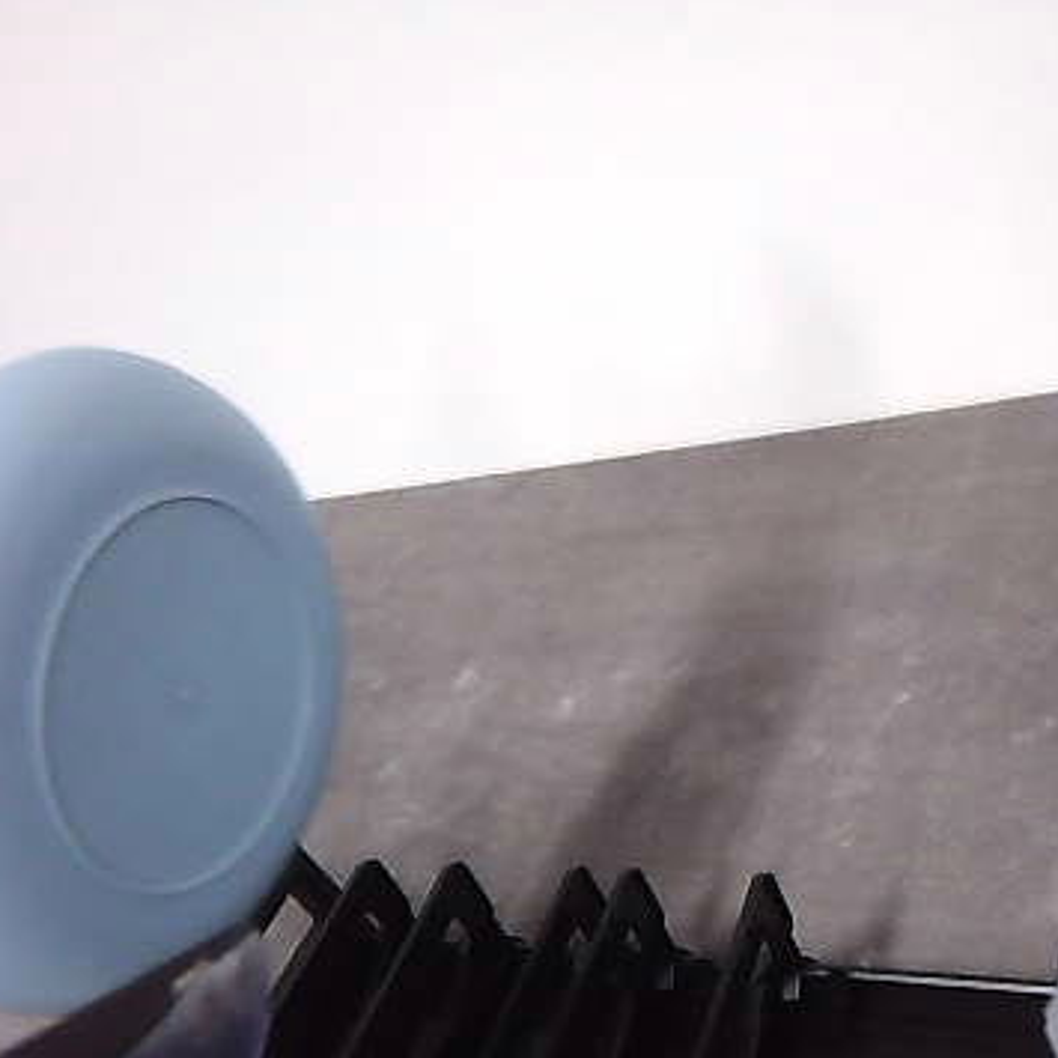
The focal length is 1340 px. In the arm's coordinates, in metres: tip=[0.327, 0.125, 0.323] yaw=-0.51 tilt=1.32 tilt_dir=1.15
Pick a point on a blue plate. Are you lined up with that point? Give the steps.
Blue plate: at (87, 591)
Where the gripper would land if lowered straight down: below the picture
Gap right in the picture ~ -0.171 m
Gap up in the picture ~ 0.208 m
Picture right, in the arm's axes = (cos(yaw), sin(yaw)) = (cos(-0.51), sin(-0.51)) = (0.873, -0.488)
Picture up, in the arm's axes = (-sin(yaw), cos(yaw)) = (0.488, 0.873)
Move = gap right * picture right + gap up * picture up = -0.171 * (0.873, -0.488) + 0.208 * (0.488, 0.873) = (-0.048, 0.265) m
Target = tip + move = (0.327, 0.125) + (-0.048, 0.265) = (0.279, 0.390) m
Length of the move = sqrt((-0.048)**2 + 0.265**2) = 0.269 m
Lined up (within 0.02 m)? 0.269 >= 0.02, so no
